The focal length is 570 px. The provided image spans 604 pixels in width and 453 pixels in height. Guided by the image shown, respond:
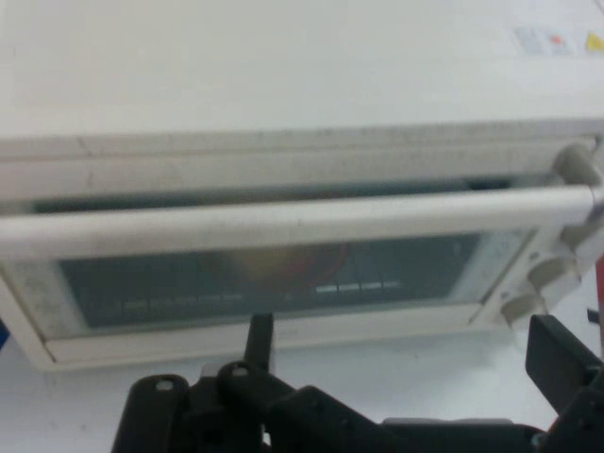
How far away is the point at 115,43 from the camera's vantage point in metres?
0.36

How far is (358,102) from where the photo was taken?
34.6cm

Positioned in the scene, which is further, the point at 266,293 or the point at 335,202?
the point at 266,293

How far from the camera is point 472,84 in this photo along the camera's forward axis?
364 millimetres

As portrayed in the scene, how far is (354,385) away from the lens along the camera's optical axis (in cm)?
55.3

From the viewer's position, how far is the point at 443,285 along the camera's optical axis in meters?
0.49

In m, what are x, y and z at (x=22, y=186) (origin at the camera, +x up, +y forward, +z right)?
(0.023, 0.331, -0.161)

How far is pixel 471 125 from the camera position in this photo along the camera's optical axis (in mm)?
347

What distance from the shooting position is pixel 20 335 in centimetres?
46.1

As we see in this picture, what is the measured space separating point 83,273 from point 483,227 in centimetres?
27.7

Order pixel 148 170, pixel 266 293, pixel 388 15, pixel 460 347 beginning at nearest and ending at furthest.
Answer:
pixel 148 170, pixel 388 15, pixel 266 293, pixel 460 347

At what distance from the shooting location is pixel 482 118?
0.35m

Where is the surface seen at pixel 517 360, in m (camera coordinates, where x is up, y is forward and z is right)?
(-0.137, 0.584, 0.218)

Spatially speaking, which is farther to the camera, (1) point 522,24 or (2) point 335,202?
(1) point 522,24

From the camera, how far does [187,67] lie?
1.151ft

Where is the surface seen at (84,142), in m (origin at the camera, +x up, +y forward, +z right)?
(0.046, 0.315, -0.119)

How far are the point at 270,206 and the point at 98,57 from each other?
140mm

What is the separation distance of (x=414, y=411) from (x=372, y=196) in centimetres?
25.9

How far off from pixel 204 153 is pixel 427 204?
0.14 metres

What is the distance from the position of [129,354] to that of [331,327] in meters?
0.18

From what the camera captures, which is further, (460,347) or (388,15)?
(460,347)

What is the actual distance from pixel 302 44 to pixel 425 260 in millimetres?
195

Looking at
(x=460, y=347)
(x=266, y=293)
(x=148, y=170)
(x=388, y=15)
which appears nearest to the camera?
(x=148, y=170)
